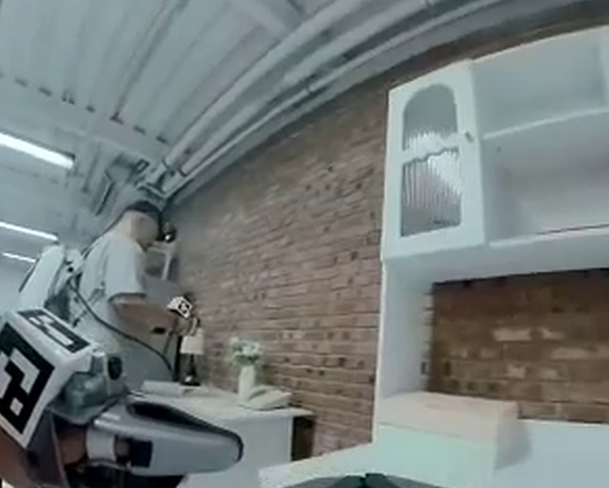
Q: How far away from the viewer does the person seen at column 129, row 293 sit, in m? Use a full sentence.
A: The camera depth at the person seen at column 129, row 293 is 1.354 meters.
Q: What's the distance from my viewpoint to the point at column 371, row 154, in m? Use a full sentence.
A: The estimated depth of the point at column 371, row 154 from the camera is 1.728 meters.
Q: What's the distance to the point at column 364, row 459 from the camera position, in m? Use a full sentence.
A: Along the camera's viewing axis, the point at column 364, row 459 is 0.584 meters out.
